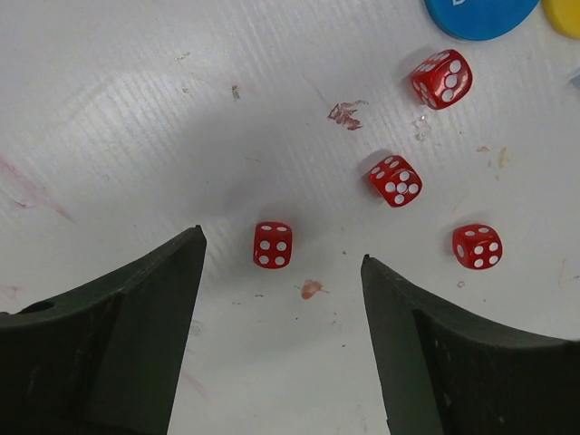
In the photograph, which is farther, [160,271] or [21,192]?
[21,192]

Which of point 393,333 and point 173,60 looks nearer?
point 393,333

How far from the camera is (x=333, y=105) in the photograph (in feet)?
0.510

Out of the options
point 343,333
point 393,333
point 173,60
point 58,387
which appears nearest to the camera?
point 58,387

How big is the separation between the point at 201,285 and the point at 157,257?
0.080 meters

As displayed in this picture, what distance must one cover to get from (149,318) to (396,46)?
140mm

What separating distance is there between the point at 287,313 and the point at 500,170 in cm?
13.3

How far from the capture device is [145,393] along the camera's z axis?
9.5cm

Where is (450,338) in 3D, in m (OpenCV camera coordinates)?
(0.030, 0.022, 0.067)

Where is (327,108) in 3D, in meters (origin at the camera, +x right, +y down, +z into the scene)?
(0.015, -0.050, 0.156)

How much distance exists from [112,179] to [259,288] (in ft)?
0.294

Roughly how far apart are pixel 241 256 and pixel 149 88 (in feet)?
0.289

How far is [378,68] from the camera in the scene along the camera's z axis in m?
0.151

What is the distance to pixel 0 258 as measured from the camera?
17.2cm

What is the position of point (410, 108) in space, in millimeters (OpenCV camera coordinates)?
(53, -51, 158)

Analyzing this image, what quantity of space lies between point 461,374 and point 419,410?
2.7 cm

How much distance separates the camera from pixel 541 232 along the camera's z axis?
19.0cm

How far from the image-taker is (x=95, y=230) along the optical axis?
0.558ft

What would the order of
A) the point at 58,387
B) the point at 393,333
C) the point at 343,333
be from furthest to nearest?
the point at 343,333 > the point at 393,333 > the point at 58,387

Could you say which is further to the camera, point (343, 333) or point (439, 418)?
point (343, 333)

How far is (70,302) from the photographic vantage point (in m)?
0.077

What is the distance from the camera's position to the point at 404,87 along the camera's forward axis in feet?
0.507

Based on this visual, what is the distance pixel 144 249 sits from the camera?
176 millimetres
